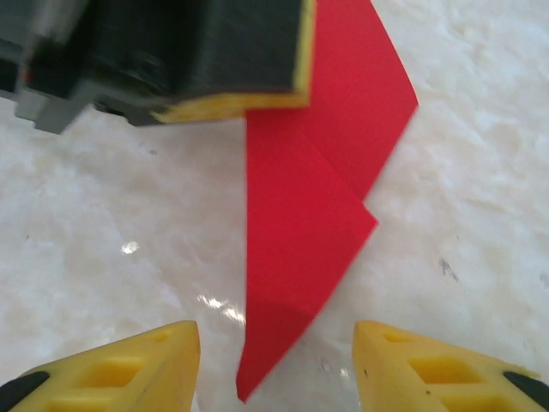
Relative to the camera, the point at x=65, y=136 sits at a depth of 20.6 centimetres.
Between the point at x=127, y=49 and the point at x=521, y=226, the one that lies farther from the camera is the point at x=521, y=226.
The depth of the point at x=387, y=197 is 19.4 centimetres.
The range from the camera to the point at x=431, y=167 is 20.3 centimetres.
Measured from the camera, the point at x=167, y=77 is 8.1 centimetres away.
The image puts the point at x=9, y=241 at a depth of 17.9 centimetres.
